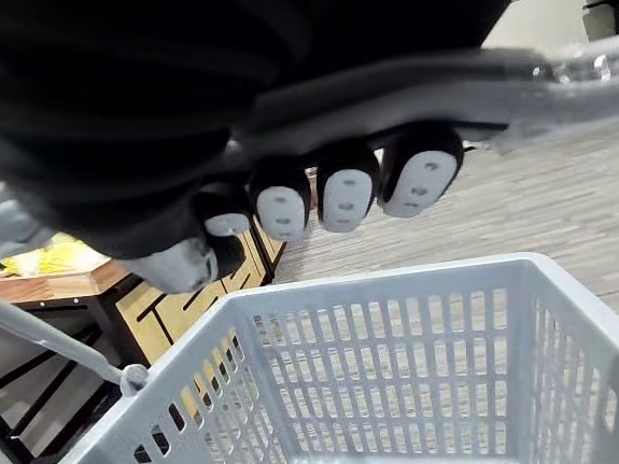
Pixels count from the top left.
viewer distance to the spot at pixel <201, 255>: 9.0 cm
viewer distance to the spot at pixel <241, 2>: 4.7 cm
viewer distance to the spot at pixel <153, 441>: 19.4 cm
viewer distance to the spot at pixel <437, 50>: 6.3 cm
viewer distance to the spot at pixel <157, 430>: 22.6 cm
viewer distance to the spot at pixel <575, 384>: 16.1 cm
